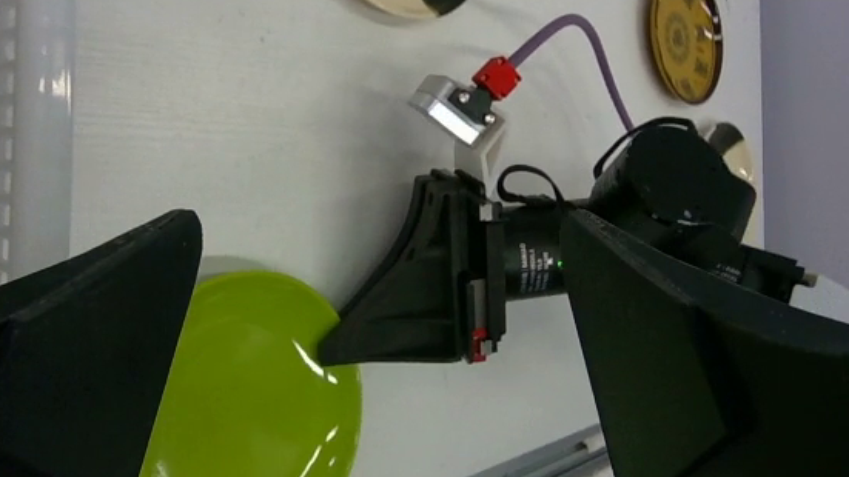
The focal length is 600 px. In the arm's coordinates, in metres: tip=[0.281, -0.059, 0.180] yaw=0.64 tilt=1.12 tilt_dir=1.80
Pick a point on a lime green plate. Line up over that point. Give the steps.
Lime green plate: pixel (255, 434)
Where the gripper would land: (151, 217)
Offset right in the picture ≈ 0.056 m
Offset up in the picture ≈ -0.115 m
Picture right, in the arm's axes = (cos(yaw), sin(yaw)) = (cos(0.64), sin(0.64)) = (0.802, 0.597)
Picture up, in the arm's axes = (-sin(yaw), cos(yaw)) = (-0.597, 0.802)
Move = offset right × picture right + offset up × picture up = 0.056 × (0.802, 0.597) + (-0.115) × (-0.597, 0.802) = (0.114, -0.059) m
New position = tip + move = (0.281, -0.059) + (0.114, -0.059) = (0.395, -0.118) m
Distance to move = √(0.114² + (-0.059)²) = 0.128 m
Lined up before the move (within 0.02 m)? 0.128 ≥ 0.02, so no
